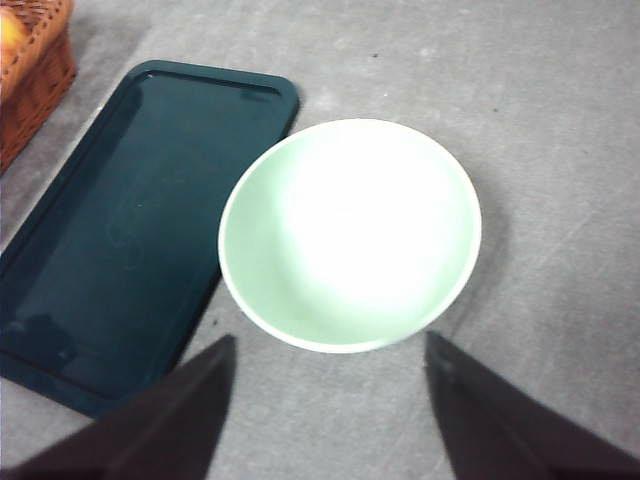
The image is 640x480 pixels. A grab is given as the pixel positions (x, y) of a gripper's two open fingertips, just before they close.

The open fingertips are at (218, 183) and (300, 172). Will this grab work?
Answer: No

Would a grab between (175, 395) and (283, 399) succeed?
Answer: No

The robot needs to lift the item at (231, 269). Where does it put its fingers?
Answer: [[212, 225], [306, 222]]

